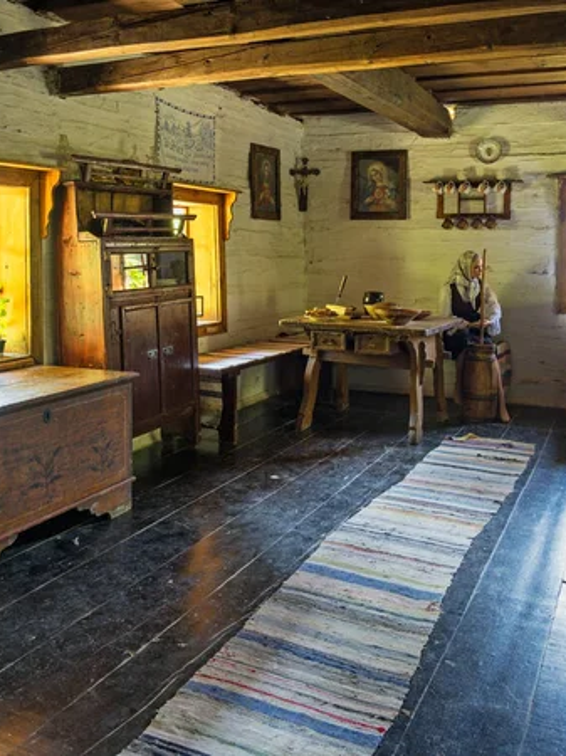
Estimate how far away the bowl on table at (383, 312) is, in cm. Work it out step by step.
Opposite edges: (364, 308), (397, 308)
Physical size ≈ 25.8 cm
Size in the image = 397 - 364 = 33 px
Focal length ≈ 830 px
Distance from the camera = focal length * physical size / size in the image = 830 * 25.8 / 33 = 648.9 cm
